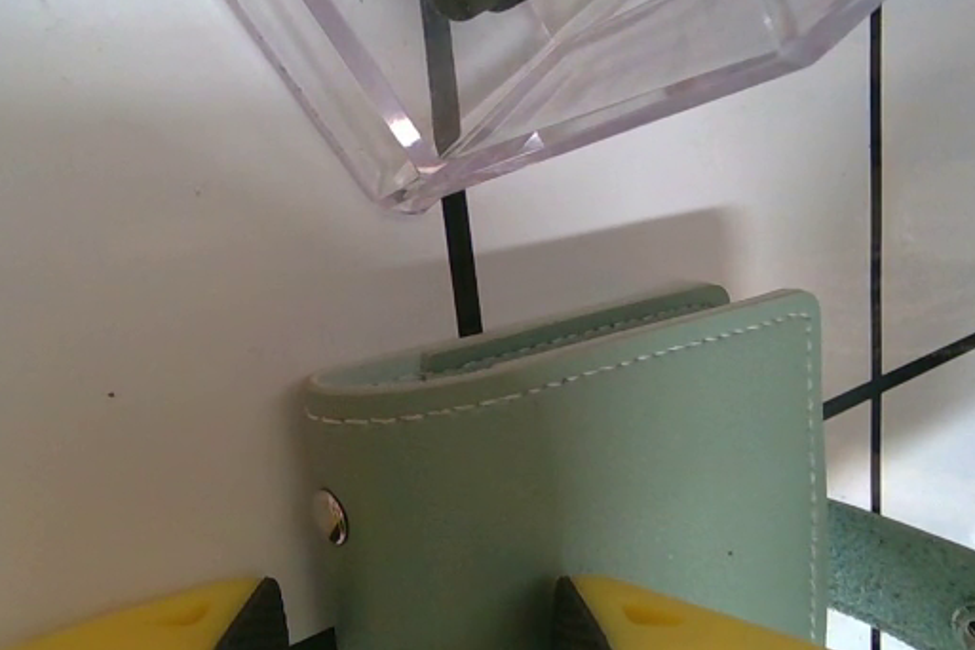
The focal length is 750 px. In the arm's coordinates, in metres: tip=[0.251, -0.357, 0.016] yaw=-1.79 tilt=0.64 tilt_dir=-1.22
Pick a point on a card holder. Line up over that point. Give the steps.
Card holder: at (599, 521)
Spot straight below the gripper: (416, 608)
Offset right in the picture ≈ 0.021 m
Offset up in the picture ≈ 0.010 m
Picture right, in the arm's axes = (cos(yaw), sin(yaw)) = (cos(-1.79), sin(-1.79)) = (-0.217, -0.976)
Picture up, in the arm's axes = (-sin(yaw), cos(yaw)) = (0.976, -0.217)
Move = offset right · picture right + offset up · picture up = 0.021 · (-0.217, -0.976) + 0.010 · (0.976, -0.217) = (0.005, -0.023) m
Goal = tip + move = (0.251, -0.357) + (0.005, -0.023) = (0.256, -0.380) m
Distance to move = √(0.005² + (-0.023)²) = 0.024 m
Lined up already (within 0.02 m)? 0.024 ≥ 0.02, so no
